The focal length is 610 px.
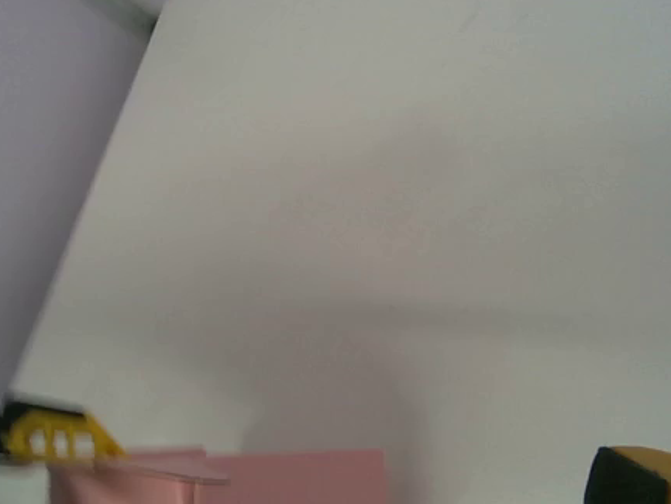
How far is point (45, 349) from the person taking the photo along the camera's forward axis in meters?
0.65

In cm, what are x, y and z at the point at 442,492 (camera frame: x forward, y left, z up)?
(29.1, -5.0, -11.4)

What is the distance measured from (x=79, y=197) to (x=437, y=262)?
59.9 cm

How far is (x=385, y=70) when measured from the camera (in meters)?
0.44

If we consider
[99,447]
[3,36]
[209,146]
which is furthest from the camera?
[3,36]

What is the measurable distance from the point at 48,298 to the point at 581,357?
62.4 centimetres

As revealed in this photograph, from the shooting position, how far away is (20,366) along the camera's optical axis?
2.246 ft

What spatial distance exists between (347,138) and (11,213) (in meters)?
0.50

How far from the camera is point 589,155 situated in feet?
1.01

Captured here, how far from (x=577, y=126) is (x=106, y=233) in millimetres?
514

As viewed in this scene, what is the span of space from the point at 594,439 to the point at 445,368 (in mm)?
79

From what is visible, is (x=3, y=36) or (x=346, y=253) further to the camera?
(x=3, y=36)

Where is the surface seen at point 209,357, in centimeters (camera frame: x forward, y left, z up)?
(44.8, 9.4, -7.9)

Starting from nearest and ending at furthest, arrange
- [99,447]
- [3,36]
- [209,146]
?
[99,447]
[209,146]
[3,36]

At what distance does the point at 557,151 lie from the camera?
0.32 metres

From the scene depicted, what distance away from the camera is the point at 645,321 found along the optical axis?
26.2cm

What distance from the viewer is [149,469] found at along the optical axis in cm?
22.3

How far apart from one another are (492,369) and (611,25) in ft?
0.63

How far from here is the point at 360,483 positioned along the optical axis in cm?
26.5

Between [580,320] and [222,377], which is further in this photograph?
[222,377]

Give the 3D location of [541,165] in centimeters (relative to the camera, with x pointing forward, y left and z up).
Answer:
(32.5, -10.7, 4.5)

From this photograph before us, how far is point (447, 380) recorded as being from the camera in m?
0.31
